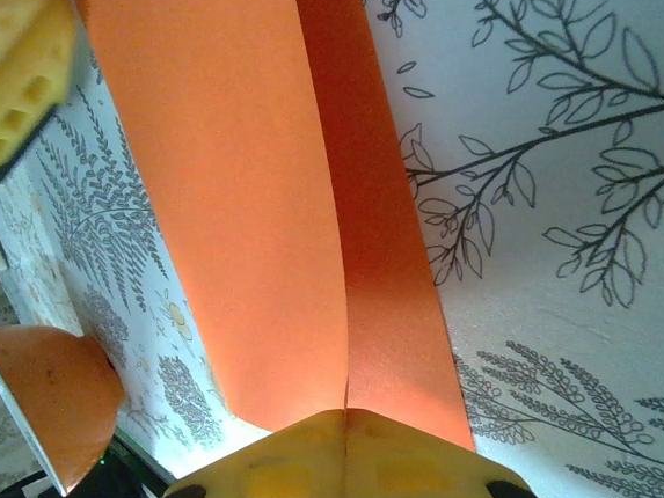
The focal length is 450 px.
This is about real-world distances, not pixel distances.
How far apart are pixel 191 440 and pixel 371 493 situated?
0.696 ft

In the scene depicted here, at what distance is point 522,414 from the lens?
0.279 feet

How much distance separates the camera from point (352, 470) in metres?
0.066

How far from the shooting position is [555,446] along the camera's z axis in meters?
0.082

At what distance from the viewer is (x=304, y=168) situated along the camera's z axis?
99 millimetres

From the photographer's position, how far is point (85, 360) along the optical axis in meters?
0.285

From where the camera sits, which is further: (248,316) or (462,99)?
(248,316)

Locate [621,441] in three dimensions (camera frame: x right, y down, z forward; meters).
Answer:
(0.048, 0.032, 0.073)

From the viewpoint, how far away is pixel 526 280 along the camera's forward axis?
0.244ft

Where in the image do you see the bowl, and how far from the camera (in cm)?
[46, 388], 25.5 cm

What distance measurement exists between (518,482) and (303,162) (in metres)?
0.071

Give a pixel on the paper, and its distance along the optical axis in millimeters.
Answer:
(232,214), 125 millimeters

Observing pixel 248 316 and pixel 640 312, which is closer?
pixel 640 312

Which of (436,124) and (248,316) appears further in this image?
(248,316)

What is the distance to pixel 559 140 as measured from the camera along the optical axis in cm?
6.3

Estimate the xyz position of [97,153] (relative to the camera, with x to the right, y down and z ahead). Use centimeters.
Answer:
(-9.2, -3.8, 18.0)

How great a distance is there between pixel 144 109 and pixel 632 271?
0.430ft

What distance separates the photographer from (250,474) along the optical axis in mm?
68
